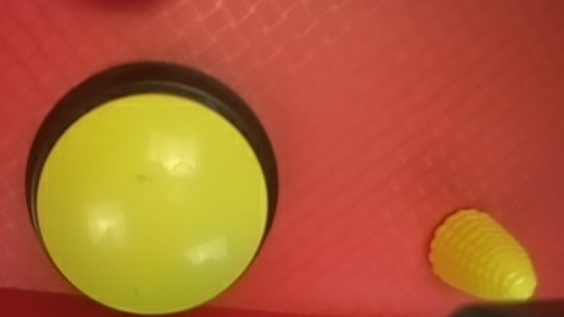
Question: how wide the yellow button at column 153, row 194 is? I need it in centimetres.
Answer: ~6.8 cm

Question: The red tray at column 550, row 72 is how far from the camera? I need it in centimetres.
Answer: ~19.4 cm

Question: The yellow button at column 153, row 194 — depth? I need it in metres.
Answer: ~0.148 m

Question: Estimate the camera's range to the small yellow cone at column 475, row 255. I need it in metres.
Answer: ~0.182 m

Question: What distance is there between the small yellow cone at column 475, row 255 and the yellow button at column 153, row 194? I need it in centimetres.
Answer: ~11.6 cm

